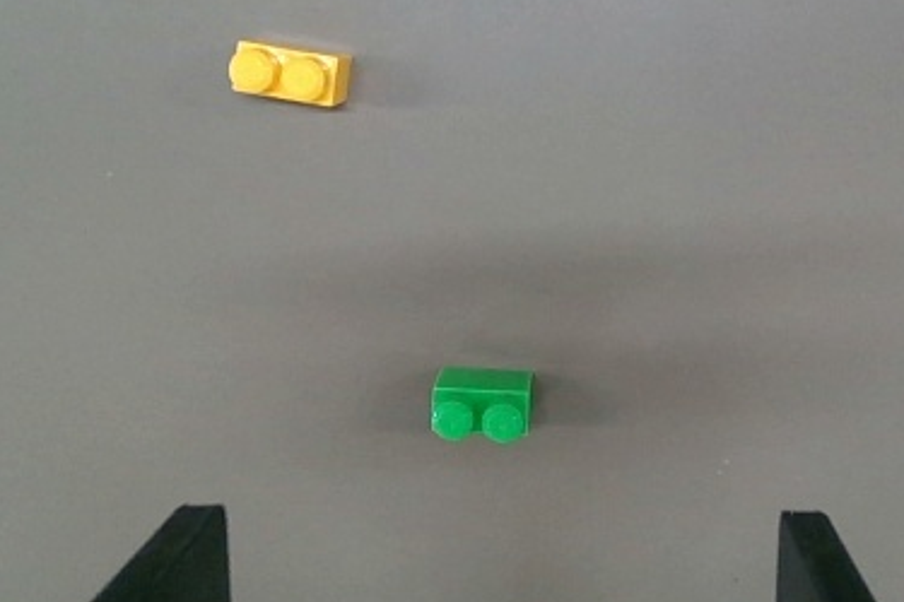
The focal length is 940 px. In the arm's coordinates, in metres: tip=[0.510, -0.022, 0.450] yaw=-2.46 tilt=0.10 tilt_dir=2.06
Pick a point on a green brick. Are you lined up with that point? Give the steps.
Green brick: at (488, 403)
Spot straight below the gripper: (564, 142)
Gap right in the picture ≈ -0.052 m
Gap up in the picture ≈ -0.160 m
Picture right, in the arm's axes = (cos(yaw), sin(yaw)) = (cos(-2.46), sin(-2.46)) = (-0.777, -0.630)
Picture up, in the arm's axes = (-sin(yaw), cos(yaw)) = (0.630, -0.777)
Move = gap right × picture right + gap up × picture up = -0.052 × (-0.777, -0.630) + (-0.160) × (0.630, -0.777) = (-0.060, 0.157) m
New position = tip + move = (0.510, -0.022) + (-0.060, 0.157) = (0.450, 0.135) m
Length of the move = √((-0.060)² + 0.157²) = 0.168 m
Lined up (within 0.02 m)? 0.168 ≥ 0.02, so no
